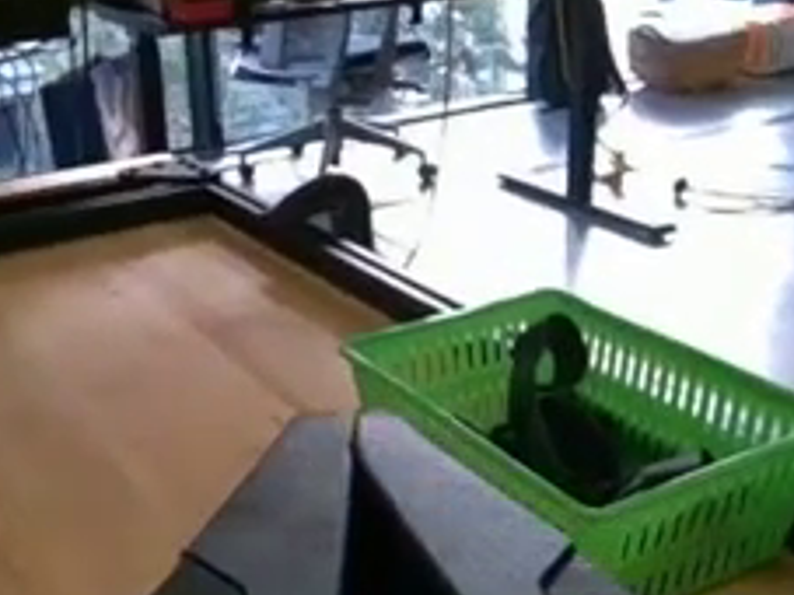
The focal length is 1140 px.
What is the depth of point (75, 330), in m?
0.635
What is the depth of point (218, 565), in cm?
7.1
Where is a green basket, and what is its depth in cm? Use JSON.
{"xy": [673, 540], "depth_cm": 35.2}
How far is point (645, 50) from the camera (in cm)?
470.3
